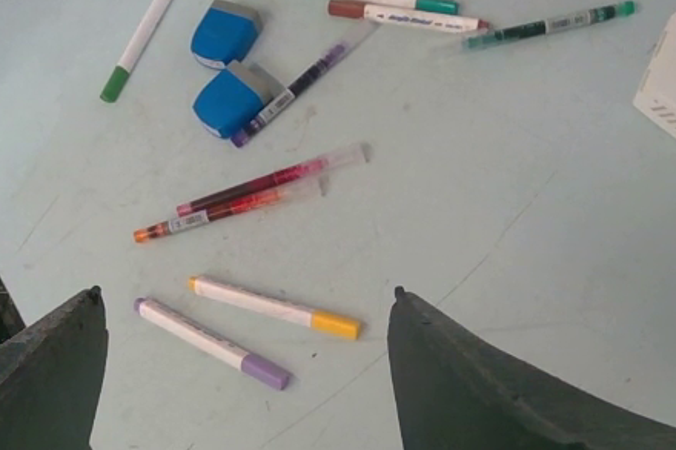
Should the purple-capped marker near x=212, y=343 be moved right or left so that it lands in the horizontal middle of the photo?
Options: right | left
right
In this frame, does nudging the gripper right put more distance between it and the yellow-capped marker near x=271, y=307?
Options: No | Yes
No
